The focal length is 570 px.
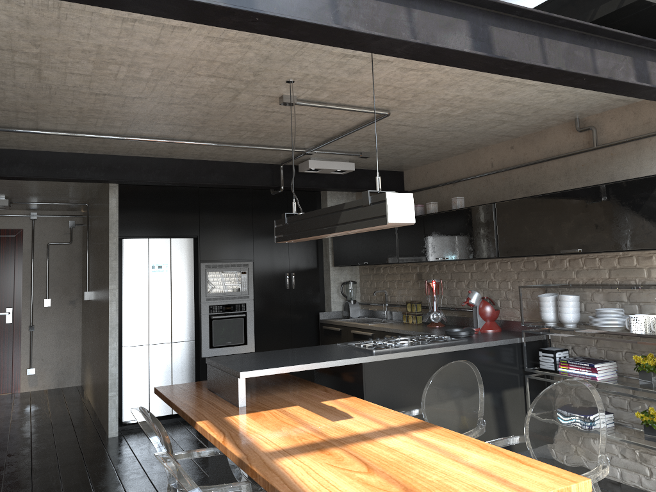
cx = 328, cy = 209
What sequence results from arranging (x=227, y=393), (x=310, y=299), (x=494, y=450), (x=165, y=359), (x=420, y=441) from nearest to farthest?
(x=494, y=450) < (x=420, y=441) < (x=227, y=393) < (x=165, y=359) < (x=310, y=299)

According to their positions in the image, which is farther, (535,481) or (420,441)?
(420,441)

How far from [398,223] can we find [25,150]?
3.46m

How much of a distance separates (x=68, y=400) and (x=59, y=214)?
8.62ft

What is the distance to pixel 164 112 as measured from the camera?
350 cm

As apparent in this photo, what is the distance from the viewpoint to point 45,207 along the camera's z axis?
25.2 feet

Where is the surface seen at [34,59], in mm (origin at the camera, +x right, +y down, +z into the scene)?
(-1336, -683, 2584)

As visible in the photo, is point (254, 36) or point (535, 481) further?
point (254, 36)

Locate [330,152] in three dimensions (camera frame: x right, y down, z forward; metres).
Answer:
(0.02, -0.48, 4.75)

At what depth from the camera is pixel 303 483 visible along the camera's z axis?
1.97m

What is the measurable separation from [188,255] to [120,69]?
3.45m

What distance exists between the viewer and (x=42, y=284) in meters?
7.93

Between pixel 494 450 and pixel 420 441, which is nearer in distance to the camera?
pixel 494 450

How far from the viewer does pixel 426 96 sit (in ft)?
11.1

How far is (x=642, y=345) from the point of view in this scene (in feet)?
11.8

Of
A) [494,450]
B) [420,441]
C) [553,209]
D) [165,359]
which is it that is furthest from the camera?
[165,359]

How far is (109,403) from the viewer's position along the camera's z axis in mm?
5323

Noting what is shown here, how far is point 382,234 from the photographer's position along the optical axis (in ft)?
18.4

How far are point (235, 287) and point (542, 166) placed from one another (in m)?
3.42

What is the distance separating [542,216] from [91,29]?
9.81 feet

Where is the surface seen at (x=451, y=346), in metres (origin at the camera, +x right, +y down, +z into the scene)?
(0.84, 0.93, 3.84)

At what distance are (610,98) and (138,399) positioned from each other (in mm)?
4884

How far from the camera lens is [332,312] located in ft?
21.3
